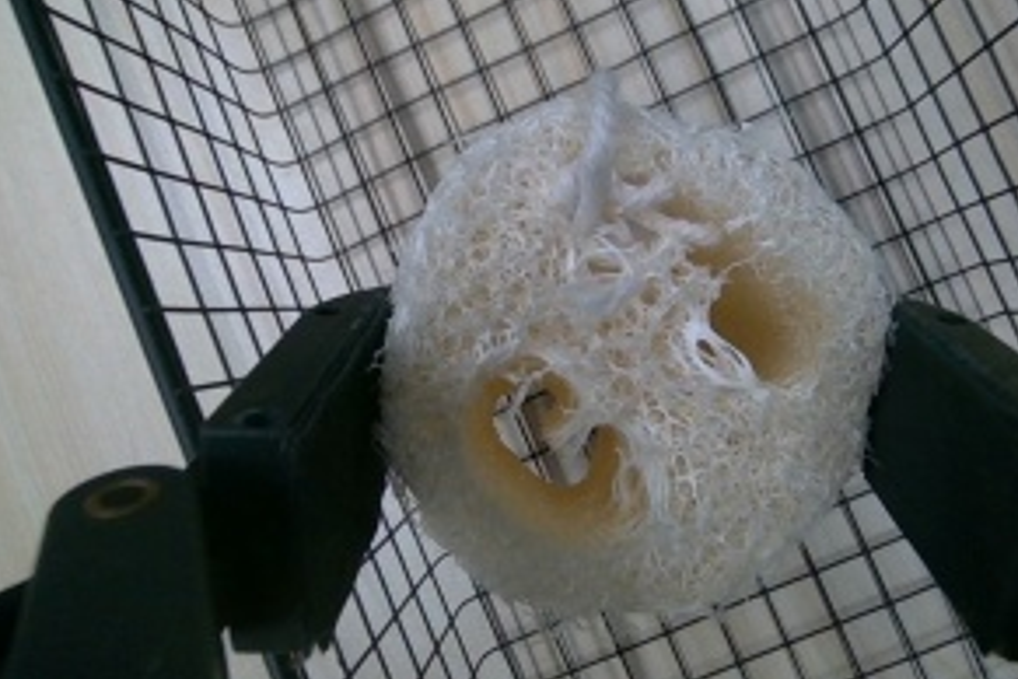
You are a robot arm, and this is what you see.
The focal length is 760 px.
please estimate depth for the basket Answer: 197 mm
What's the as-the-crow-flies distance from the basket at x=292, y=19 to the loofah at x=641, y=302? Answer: 162 mm
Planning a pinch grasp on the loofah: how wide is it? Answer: 52 mm
